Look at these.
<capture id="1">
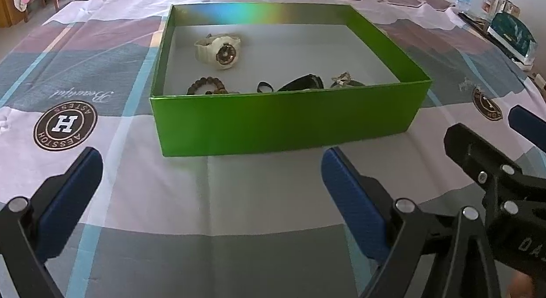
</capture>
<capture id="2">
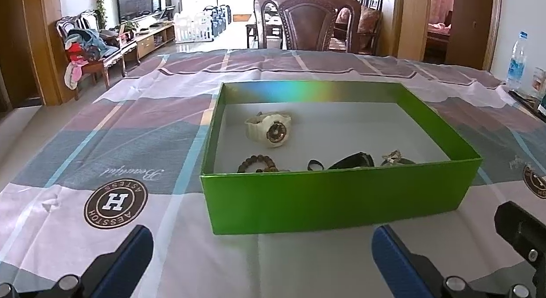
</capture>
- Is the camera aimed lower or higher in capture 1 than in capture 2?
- Lower
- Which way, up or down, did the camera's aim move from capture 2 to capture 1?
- Down
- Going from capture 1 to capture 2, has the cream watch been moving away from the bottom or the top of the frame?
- The top
